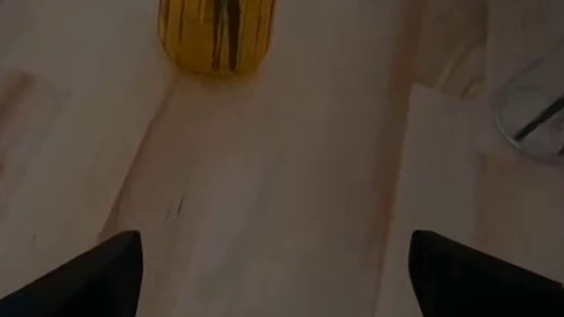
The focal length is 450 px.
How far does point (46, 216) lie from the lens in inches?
8.37

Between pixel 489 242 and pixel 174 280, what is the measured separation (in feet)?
0.56

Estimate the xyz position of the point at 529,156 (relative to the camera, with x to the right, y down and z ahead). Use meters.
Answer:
(0.150, -0.001, 0.289)

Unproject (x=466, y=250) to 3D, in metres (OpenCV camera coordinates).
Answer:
(0.038, 0.019, 0.096)

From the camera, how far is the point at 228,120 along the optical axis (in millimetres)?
257

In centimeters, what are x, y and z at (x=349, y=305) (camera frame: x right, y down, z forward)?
(3.3, 7.3, 22.6)

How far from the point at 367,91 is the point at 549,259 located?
138 millimetres

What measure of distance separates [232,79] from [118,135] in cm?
7.5

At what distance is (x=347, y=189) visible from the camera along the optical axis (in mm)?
253

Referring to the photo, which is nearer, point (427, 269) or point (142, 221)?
point (427, 269)

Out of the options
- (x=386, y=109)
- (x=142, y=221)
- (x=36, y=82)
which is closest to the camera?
(x=142, y=221)

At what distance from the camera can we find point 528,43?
0.33 m

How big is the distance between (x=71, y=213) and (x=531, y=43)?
12.58 inches

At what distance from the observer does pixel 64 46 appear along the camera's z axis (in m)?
0.26

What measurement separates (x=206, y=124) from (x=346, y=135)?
0.08 meters

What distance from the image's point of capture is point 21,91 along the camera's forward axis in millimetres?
239

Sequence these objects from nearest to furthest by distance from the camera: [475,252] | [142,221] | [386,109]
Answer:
[475,252], [142,221], [386,109]

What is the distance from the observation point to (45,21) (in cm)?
26.1

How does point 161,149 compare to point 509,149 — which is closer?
point 161,149

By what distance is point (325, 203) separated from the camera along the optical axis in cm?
24.7

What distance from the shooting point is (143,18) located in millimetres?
276

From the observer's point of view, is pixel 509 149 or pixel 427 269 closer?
pixel 427 269
